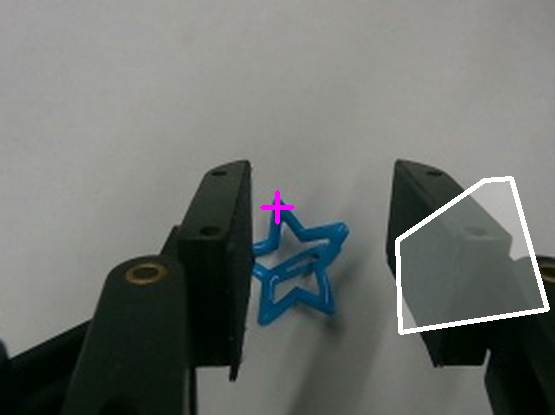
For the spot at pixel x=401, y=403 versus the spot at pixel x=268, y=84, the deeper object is the spot at pixel x=268, y=84.
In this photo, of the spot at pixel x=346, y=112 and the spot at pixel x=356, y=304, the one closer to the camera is the spot at pixel x=356, y=304.
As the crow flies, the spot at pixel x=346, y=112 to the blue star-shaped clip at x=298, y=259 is 0.05 m.
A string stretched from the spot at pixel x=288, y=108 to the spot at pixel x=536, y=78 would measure 0.08 m.
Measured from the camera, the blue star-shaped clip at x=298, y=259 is 0.12 m away.
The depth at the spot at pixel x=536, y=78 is 0.14 m.
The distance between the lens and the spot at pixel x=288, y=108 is 0.14 m.
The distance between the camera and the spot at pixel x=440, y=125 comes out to 0.14 m.
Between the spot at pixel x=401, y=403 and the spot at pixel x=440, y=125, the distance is 0.08 m.
